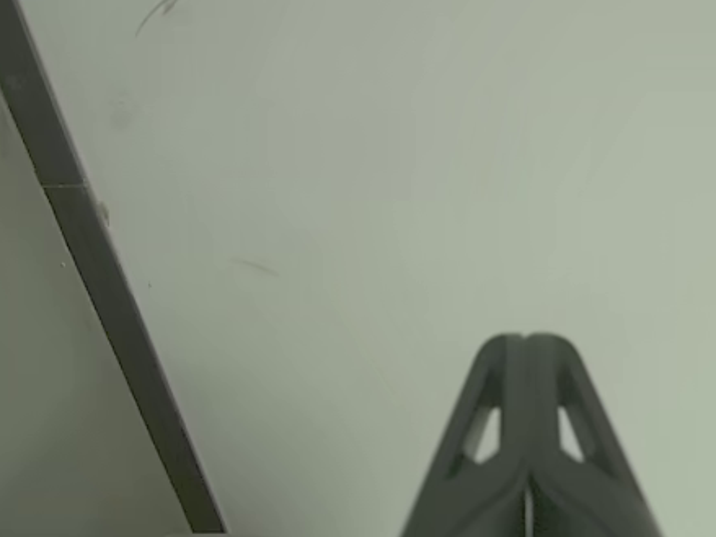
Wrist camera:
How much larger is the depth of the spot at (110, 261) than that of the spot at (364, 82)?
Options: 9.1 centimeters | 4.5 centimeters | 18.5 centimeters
18.5 centimeters
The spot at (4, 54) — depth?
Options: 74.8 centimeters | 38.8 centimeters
74.8 centimeters
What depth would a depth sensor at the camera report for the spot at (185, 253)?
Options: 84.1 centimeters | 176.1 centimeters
84.1 centimeters
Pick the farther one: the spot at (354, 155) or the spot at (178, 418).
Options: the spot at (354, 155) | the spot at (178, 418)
the spot at (178, 418)
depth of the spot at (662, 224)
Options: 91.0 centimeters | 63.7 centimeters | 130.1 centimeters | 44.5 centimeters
63.7 centimeters
